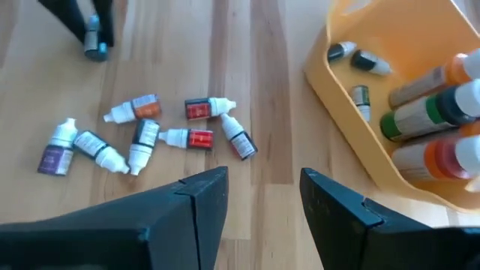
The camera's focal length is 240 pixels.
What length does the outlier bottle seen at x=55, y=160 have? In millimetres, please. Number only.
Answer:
49
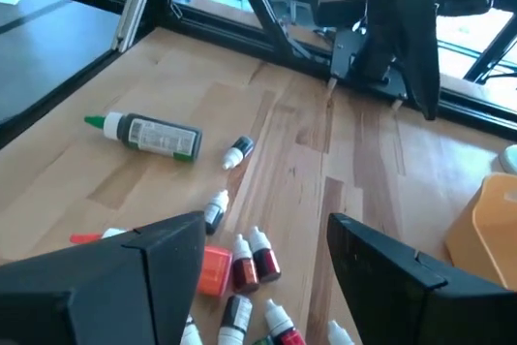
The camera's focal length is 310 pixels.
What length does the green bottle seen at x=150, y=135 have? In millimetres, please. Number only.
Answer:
122
